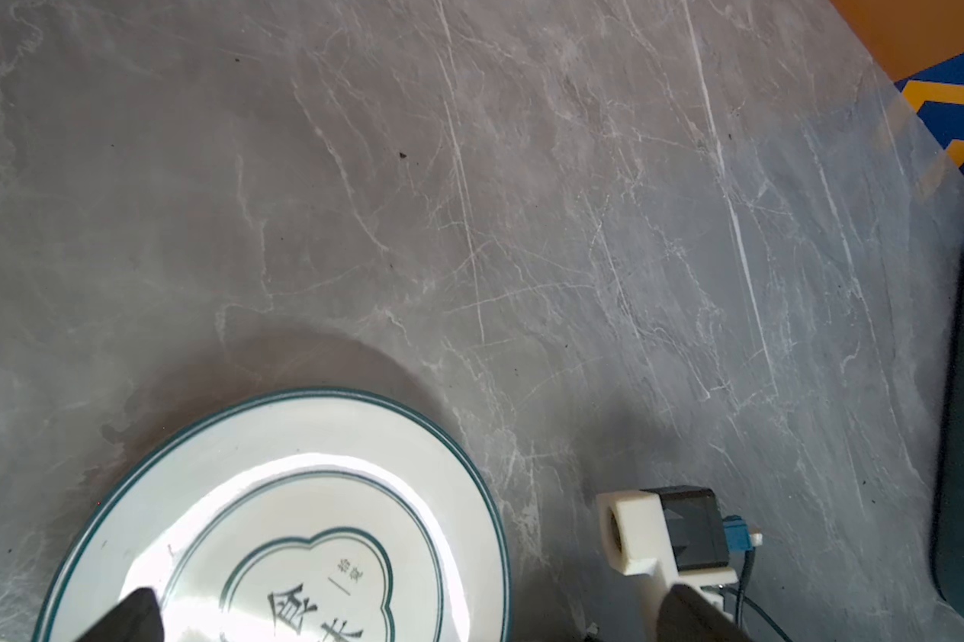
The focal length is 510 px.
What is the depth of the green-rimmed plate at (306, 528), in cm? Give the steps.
Physical size ≈ 18.0 cm
Edges: (50, 590), (508, 590)
Size in pixels = 508 - 50 = 458 px
Distance from the camera = focal length · physical size / size in pixels = 510 · 18.0 / 458 = 20.0 cm
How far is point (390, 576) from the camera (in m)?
0.227
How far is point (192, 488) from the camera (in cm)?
19.4
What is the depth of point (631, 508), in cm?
22.4
